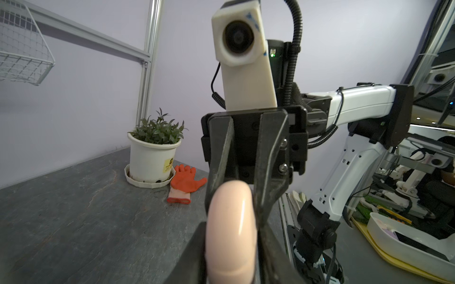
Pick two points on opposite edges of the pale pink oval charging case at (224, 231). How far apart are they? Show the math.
Real size ≈ 2.1 cm
Opposite edges: (205, 231), (256, 232)
Apparent size = √((256 − 205)² + (232 − 231)²) = 51 px
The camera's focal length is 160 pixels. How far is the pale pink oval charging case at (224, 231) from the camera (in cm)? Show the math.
Distance = focal length × real size / apparent size = 160 × 2.1 / 51 = 6.6 cm
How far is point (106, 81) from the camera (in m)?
0.58
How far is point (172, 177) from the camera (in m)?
0.57
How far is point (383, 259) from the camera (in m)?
0.52
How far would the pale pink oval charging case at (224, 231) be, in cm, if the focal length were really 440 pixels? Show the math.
Distance = focal length × real size / apparent size = 440 × 2.1 / 51 = 18.1 cm
